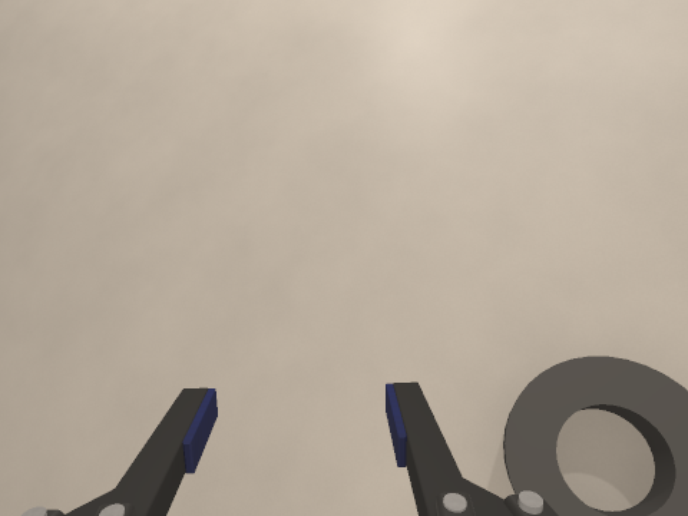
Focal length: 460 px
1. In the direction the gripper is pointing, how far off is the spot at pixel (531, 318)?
Close to 3.9 centimeters.
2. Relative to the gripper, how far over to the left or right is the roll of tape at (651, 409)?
It's 10.8 centimeters to the right.
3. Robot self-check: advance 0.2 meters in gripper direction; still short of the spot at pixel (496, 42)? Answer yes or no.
No
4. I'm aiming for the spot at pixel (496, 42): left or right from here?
I'm going with right.
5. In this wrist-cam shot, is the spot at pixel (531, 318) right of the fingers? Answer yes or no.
Yes
